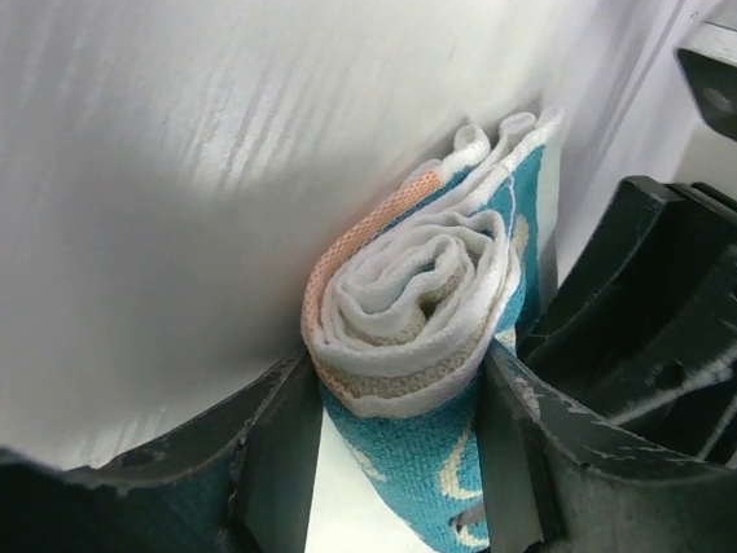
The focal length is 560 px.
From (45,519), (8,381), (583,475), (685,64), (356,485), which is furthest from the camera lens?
(356,485)

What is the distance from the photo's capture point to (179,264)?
11.2 cm

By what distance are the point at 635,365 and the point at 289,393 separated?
0.115 m

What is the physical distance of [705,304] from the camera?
6.15 inches

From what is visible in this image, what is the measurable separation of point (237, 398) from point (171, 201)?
0.125 feet

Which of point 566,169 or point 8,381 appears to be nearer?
point 8,381

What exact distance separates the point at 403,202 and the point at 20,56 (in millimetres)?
87

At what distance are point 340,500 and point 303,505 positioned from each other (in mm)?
91

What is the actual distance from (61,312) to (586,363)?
0.167m

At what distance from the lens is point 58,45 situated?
0.082 metres

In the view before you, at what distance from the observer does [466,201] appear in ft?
0.484

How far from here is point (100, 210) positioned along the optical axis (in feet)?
0.318

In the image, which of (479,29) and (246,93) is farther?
(479,29)

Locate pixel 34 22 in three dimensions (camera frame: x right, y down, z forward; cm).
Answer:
(-4.6, -3.5, 7.9)

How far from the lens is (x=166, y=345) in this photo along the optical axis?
11.8cm

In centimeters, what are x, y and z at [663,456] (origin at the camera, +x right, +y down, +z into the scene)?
(3.8, 2.3, 6.9)

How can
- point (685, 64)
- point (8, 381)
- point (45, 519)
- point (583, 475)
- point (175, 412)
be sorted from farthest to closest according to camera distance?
point (685, 64)
point (175, 412)
point (8, 381)
point (583, 475)
point (45, 519)

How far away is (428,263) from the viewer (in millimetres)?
131

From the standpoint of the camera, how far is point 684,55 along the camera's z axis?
152 millimetres

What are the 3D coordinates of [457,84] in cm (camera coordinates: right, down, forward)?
(2.4, -5.1, 14.9)

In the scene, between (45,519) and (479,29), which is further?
(479,29)

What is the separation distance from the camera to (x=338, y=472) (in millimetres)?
192

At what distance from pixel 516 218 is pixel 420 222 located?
0.145 ft
